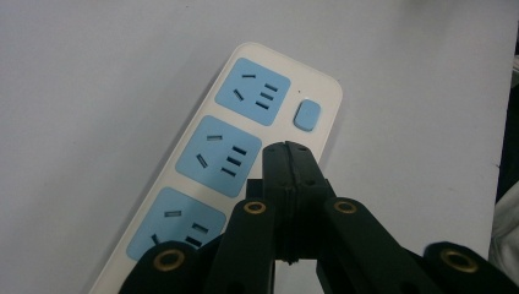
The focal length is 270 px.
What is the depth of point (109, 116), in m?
0.165
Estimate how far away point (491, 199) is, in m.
0.181
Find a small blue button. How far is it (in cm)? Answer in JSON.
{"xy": [307, 114], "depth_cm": 14.9}
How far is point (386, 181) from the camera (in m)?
0.175
